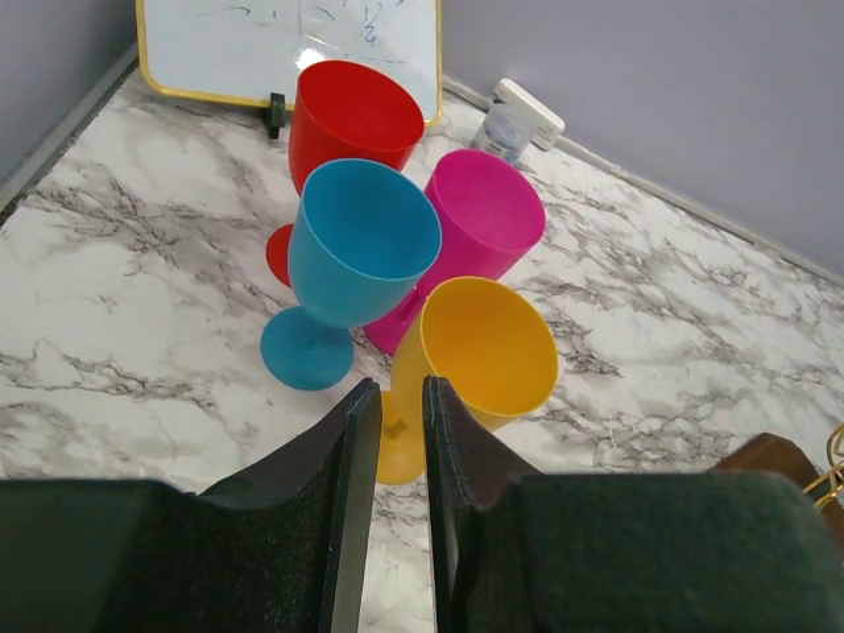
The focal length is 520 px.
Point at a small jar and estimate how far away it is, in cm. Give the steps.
Pixel: (505, 132)
Edges: (482, 121), (528, 144)
Size in the image = √((528 - 482)² + (144 - 121)²) = 51 px
Physical size ≈ 5.9 cm
Distance from the camera = focal length × physical size / size in the image = 520 × 5.9 / 51 = 60.2 cm
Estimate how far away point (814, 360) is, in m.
0.699
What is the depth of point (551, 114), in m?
0.667
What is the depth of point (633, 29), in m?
0.604
